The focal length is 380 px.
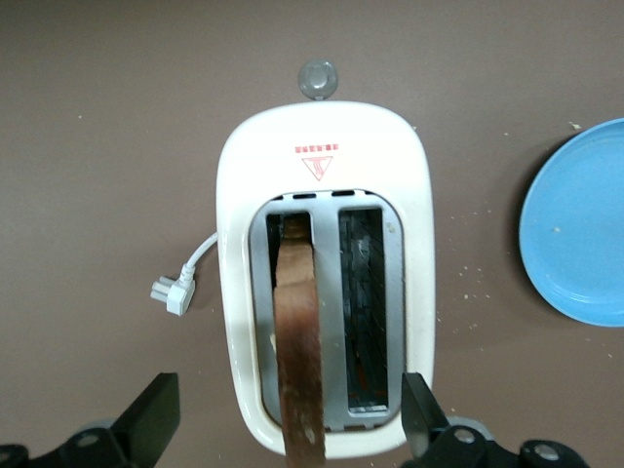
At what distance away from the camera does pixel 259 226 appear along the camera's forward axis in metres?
0.218

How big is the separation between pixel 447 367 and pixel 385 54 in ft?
1.057

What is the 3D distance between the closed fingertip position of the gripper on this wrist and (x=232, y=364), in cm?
8.3

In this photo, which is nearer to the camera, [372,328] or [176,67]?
[372,328]

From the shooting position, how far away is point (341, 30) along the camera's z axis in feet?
1.147

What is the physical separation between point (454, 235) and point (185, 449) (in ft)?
1.218

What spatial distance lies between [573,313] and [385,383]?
0.246 metres

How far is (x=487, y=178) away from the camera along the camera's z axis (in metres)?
0.369

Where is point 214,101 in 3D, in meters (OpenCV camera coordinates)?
(-0.097, -0.131, 0.359)

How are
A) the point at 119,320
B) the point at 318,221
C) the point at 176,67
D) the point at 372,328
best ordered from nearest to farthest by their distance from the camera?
the point at 318,221 < the point at 372,328 < the point at 176,67 < the point at 119,320

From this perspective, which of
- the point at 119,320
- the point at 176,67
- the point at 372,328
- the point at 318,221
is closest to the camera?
the point at 318,221

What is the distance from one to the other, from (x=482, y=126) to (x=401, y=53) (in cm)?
10.4

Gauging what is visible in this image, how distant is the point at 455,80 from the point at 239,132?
0.244 metres

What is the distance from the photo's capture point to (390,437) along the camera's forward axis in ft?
0.770

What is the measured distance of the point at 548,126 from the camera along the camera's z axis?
361 millimetres

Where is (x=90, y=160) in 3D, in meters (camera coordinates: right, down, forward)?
(-0.221, -0.077, 0.368)

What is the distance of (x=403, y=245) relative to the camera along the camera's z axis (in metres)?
0.217

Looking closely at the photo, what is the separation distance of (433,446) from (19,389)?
0.477 metres

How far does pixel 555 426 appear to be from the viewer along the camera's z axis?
410mm

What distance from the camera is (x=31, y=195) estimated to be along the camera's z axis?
37.4cm

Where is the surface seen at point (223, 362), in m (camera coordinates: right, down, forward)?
(-0.097, 0.131, 0.399)

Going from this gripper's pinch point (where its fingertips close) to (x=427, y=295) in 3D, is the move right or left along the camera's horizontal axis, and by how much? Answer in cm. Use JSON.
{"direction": "right", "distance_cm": 7.7}

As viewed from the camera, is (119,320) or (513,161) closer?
(513,161)

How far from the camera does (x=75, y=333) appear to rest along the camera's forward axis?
15.57 inches

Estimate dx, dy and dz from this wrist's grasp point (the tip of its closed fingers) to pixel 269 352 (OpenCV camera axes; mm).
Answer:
(-18, 7, 66)

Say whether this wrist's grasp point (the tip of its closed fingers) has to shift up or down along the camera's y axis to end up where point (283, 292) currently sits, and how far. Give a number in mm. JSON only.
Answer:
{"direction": "up", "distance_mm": 38}

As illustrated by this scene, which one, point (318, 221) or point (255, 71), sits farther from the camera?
point (255, 71)
